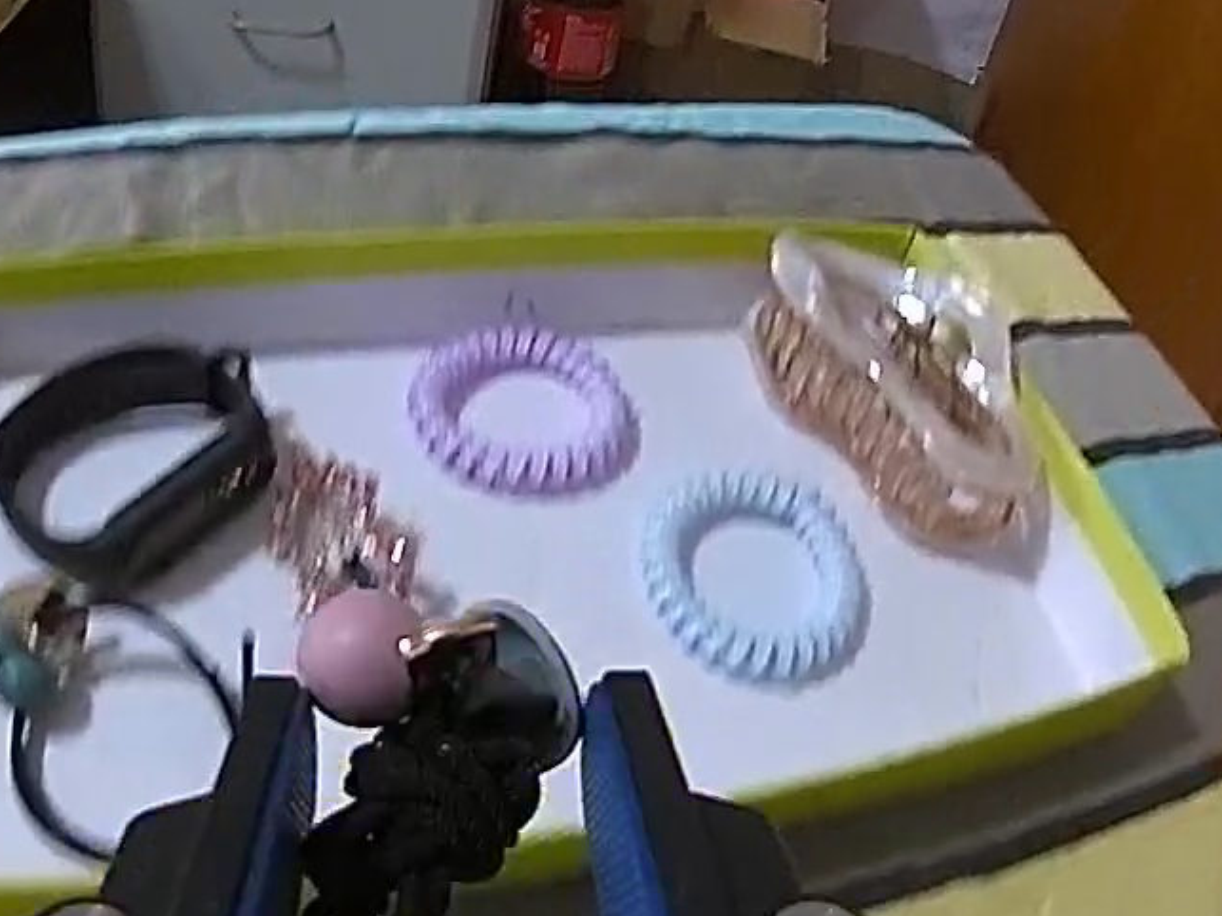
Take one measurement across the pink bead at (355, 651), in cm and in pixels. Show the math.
Physical span ≈ 1.5 cm
Edge pixels: (345, 725), (365, 590)
Span in the image = √((365 - 345)² + (725 - 590)²) = 136 px
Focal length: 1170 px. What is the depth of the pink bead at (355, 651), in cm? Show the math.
Depth = focal length × physical span / span in the image = 1170 × 1.5 / 136 = 12.9 cm
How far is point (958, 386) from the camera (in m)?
0.27
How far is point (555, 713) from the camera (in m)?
0.12
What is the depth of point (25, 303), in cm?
26.9
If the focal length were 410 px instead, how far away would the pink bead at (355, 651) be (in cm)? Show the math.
Depth = focal length × physical span / span in the image = 410 × 1.5 / 136 = 4.5 cm
